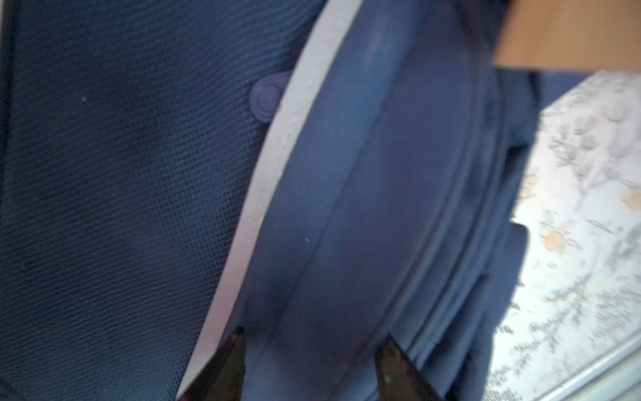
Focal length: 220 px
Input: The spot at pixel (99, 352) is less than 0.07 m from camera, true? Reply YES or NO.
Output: NO
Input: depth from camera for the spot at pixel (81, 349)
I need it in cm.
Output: 9.7
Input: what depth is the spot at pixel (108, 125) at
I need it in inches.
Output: 3.3
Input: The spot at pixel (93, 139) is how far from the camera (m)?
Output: 0.085
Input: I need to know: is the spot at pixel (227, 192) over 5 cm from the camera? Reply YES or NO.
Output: YES
